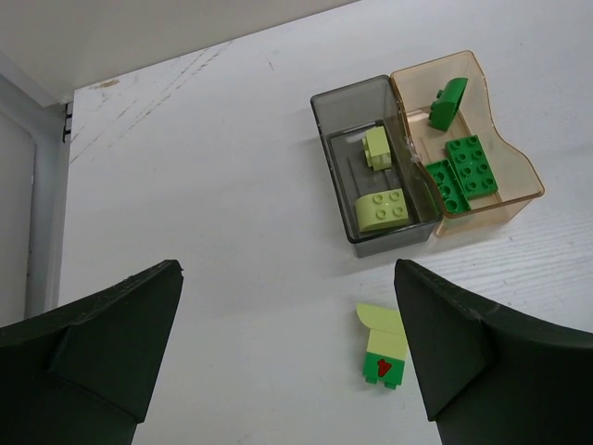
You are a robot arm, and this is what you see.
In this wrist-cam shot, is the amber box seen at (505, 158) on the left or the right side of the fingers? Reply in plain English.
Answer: The answer is right.
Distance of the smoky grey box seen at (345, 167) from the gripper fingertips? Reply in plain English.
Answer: Approximately 0.268 m.
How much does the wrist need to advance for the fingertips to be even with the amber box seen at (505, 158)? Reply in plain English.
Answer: Looks like 0.174 m.
